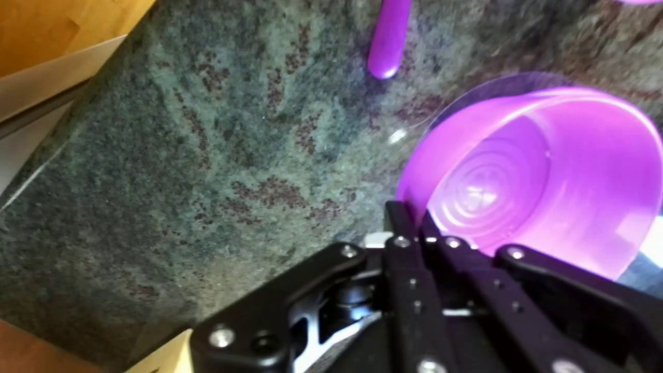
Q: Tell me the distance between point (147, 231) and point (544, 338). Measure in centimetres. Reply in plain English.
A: Point (147, 231) and point (544, 338) sit about 31.8 centimetres from each other.
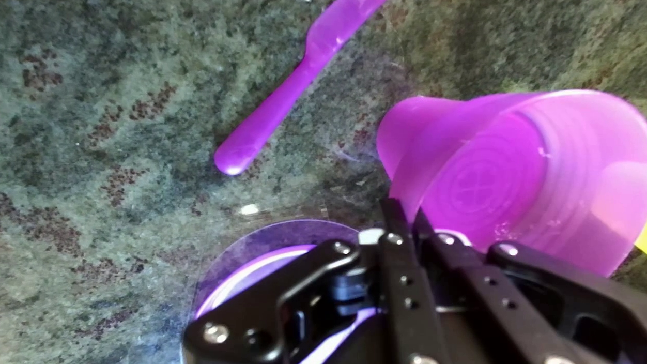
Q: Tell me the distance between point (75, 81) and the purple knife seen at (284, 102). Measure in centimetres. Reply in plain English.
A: Point (75, 81) and the purple knife seen at (284, 102) sit about 12.3 centimetres from each other.
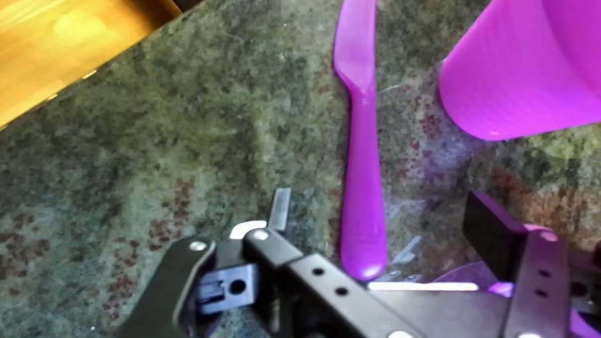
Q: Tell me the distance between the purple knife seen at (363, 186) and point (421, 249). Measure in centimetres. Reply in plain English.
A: The purple knife seen at (363, 186) and point (421, 249) sit about 4.3 centimetres from each other.
